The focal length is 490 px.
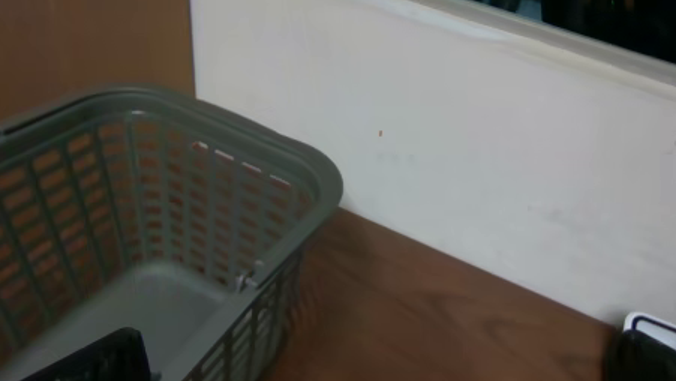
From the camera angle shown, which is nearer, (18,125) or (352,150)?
(18,125)

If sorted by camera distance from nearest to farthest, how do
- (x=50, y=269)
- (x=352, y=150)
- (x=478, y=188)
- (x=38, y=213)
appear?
(x=38, y=213)
(x=50, y=269)
(x=478, y=188)
(x=352, y=150)

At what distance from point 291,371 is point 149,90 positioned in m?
0.37

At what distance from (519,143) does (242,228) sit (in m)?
0.37

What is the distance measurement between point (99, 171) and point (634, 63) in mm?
624

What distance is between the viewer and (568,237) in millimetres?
670

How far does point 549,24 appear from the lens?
59.2cm

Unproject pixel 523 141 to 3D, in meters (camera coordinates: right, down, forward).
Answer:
(0.247, -0.065, 0.627)

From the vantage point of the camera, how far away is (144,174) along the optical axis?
1.966ft

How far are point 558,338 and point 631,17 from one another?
1.453ft

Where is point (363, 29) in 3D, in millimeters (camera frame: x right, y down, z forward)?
(35, -217, 652)

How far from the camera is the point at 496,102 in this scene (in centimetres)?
61.7

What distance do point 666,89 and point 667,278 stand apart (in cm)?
27.5

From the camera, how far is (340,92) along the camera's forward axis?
2.379 ft

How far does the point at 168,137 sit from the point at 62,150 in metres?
0.10

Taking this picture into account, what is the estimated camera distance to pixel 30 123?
46.7cm

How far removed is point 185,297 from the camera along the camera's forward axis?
66.2 centimetres

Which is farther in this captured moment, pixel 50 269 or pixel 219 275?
pixel 219 275

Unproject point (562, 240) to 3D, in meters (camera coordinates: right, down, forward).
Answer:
(0.324, 0.072, 0.677)

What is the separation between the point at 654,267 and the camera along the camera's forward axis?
0.63 meters

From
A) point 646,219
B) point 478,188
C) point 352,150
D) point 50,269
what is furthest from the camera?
point 352,150

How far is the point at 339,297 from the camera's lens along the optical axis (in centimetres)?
69.9

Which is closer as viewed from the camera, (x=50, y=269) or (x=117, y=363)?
(x=117, y=363)
